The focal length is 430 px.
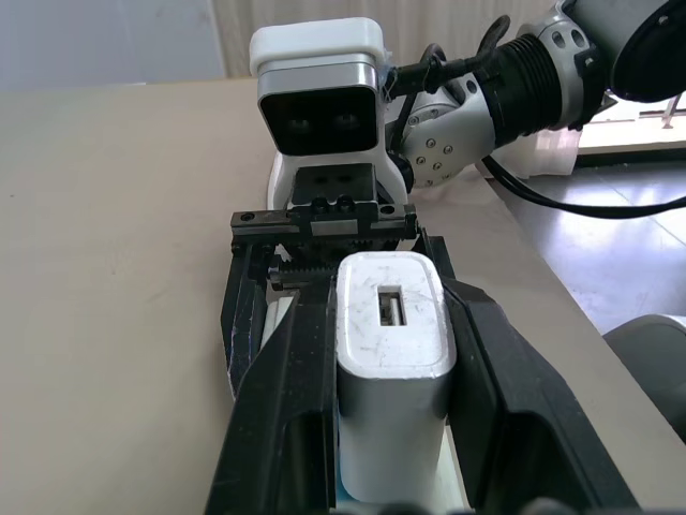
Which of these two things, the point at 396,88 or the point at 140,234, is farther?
the point at 140,234

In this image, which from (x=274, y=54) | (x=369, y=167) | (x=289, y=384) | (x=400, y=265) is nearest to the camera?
(x=289, y=384)

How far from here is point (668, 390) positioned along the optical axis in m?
0.270

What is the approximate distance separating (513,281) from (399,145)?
0.097 m

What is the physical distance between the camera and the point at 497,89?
0.233m

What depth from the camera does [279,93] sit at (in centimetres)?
13.6

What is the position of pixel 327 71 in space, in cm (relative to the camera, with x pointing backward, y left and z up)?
(-13.5, 0.5, 6.0)

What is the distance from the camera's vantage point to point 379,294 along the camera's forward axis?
91 mm

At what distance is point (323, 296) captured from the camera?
8.8 cm

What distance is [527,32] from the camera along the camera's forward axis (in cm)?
24.0

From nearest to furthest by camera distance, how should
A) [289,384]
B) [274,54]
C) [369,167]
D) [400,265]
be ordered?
[289,384], [400,265], [274,54], [369,167]

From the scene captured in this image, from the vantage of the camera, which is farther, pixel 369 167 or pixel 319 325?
pixel 369 167

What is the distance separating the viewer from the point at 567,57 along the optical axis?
0.733ft

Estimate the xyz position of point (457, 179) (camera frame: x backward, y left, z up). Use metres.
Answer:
(-0.311, -0.084, 0.058)

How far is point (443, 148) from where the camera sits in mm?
246

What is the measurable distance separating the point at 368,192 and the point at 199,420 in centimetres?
11.0

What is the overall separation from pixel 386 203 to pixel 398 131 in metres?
0.061

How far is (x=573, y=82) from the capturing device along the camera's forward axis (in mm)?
226

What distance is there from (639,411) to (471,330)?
127 millimetres

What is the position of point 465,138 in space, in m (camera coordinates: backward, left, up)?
(-0.244, -0.071, 0.069)

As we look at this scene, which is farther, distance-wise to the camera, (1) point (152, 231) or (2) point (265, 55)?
(1) point (152, 231)

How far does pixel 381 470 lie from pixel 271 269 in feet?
0.346
